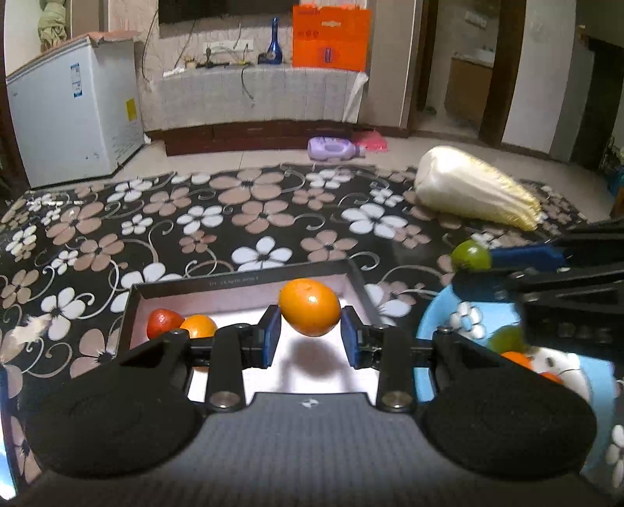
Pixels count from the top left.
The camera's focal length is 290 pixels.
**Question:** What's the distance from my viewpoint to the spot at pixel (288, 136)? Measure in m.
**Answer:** 1.64 metres

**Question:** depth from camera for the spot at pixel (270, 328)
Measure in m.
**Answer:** 0.12 metres

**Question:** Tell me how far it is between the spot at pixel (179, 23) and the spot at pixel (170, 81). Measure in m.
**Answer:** 0.58 metres

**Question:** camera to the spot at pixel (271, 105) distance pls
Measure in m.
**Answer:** 1.50 metres

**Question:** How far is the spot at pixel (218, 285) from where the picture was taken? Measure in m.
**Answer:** 0.21 metres

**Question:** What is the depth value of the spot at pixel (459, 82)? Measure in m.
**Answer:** 2.63 metres

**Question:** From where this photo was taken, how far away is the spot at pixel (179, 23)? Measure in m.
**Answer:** 1.38 metres

